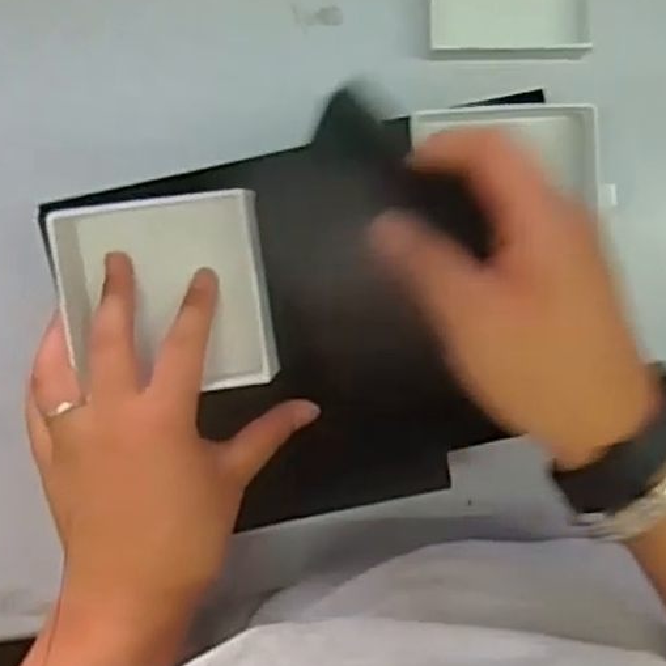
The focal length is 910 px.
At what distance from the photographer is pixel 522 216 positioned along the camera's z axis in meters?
0.29

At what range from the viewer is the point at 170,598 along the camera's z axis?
1.276ft

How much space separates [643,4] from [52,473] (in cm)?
39.3

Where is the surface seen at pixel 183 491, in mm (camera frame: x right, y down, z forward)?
(-62, 67, 399)

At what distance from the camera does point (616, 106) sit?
0.51 m

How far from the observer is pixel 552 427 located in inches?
11.46

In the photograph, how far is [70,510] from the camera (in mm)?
410

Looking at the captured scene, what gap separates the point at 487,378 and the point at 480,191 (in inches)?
2.48

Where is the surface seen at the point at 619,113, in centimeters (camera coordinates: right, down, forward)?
(16.8, -12.9, 51.0)

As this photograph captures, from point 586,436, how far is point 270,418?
0.19 m

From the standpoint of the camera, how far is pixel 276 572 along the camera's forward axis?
1.685 feet

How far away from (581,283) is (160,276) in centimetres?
22.5

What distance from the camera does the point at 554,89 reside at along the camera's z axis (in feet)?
1.67

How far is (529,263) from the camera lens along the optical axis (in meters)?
0.29

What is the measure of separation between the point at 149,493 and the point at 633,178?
32.6cm

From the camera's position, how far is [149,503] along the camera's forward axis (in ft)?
1.28

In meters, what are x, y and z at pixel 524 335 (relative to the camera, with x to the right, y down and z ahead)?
(0.063, 0.001, 0.289)

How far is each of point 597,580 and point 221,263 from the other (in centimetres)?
22.4
